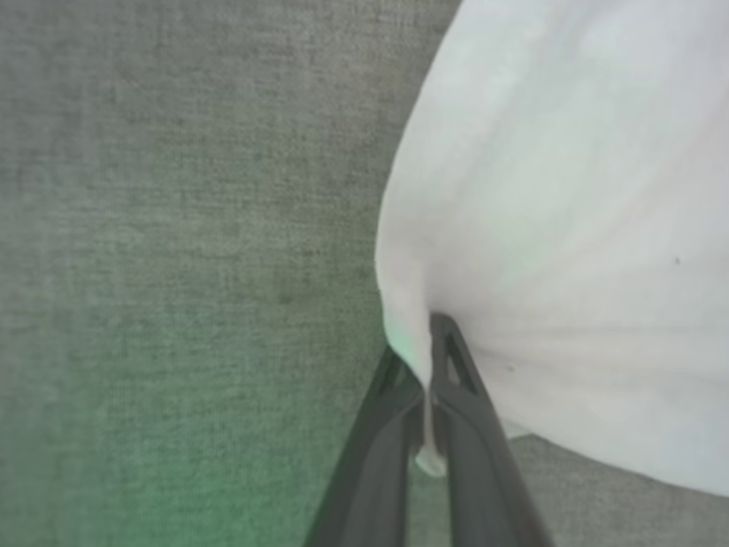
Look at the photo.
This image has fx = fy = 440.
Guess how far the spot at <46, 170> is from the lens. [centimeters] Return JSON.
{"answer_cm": 8.2}

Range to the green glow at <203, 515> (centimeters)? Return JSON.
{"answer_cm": 8.8}

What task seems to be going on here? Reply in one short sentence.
The gripper seems to be handling a piece of white cloth, perhaps to fold or move it.

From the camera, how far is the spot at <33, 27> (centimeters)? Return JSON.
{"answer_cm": 8.1}

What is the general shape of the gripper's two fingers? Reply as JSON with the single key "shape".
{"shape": "long and tapered, narrowing toward the tips"}

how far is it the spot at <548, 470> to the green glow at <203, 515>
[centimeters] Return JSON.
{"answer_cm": 7.0}

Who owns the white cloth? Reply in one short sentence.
The photo can't show who owns the white cloth.

